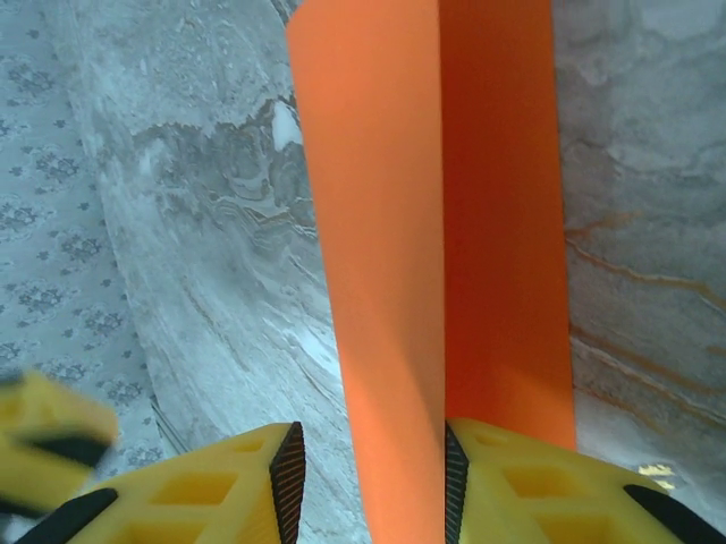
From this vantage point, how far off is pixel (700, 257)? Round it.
7 cm
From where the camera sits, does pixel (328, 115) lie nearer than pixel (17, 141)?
yes
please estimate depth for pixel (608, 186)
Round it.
8 cm
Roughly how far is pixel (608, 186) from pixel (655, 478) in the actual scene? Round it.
6 cm
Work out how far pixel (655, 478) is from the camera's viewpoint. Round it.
9 cm
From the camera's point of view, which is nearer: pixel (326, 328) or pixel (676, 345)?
pixel (676, 345)
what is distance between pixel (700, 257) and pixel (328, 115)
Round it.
11 cm
